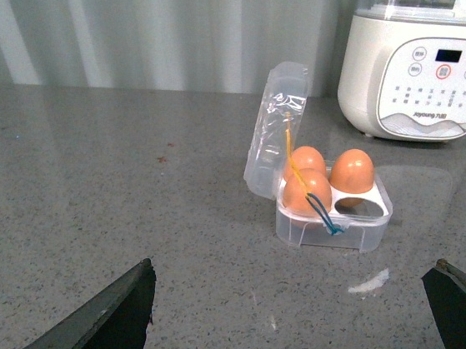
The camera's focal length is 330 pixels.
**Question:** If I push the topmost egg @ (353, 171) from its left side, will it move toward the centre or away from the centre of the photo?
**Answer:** away from the centre

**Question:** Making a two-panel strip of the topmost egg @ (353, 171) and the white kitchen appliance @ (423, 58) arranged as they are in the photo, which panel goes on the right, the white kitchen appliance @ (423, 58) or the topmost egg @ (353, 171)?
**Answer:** the white kitchen appliance

